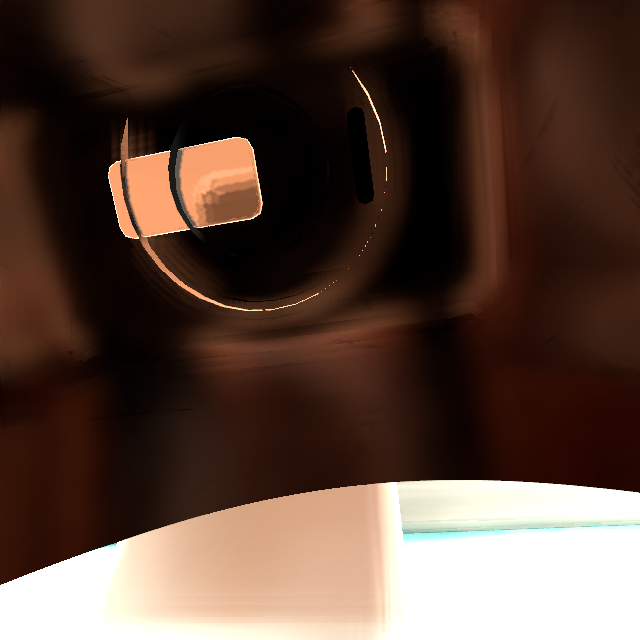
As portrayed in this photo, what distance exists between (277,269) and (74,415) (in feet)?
0.112

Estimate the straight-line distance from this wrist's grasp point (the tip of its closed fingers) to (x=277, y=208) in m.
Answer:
0.099

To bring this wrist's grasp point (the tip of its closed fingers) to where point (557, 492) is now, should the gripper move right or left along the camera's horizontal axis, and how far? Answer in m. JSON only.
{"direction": "right", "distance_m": 0.029}

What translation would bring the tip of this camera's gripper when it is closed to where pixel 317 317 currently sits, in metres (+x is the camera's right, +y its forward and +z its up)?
(-0.007, -0.098, -0.012)

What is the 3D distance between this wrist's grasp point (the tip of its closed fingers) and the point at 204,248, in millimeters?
98

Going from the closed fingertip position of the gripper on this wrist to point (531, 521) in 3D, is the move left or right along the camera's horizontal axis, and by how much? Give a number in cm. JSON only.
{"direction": "right", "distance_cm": 2.4}

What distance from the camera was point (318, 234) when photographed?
0.199 ft

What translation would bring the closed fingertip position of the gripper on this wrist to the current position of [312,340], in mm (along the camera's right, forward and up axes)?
(-7, -103, -16)

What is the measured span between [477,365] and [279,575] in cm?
2.7

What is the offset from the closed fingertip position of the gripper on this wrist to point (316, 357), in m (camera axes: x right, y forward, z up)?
(-0.007, -0.111, -0.017)

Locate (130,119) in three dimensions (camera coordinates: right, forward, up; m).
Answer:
(-0.029, 0.059, 0.030)

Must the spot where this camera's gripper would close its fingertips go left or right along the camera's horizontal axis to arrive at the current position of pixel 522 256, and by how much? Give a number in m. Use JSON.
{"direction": "right", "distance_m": 0.017}

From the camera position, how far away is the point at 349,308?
6.0 centimetres

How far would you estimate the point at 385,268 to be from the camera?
6.0cm

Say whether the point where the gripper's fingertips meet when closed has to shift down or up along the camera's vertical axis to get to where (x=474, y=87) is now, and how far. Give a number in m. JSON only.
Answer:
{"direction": "up", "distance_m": 0.017}

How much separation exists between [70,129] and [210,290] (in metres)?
0.032

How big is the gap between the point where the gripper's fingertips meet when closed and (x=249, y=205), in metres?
0.100

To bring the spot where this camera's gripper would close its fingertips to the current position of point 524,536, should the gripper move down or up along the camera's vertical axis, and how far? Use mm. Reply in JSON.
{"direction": "down", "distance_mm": 43}

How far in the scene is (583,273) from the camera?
32 millimetres

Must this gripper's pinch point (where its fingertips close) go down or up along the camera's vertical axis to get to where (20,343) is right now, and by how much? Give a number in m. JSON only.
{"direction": "down", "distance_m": 0.016}
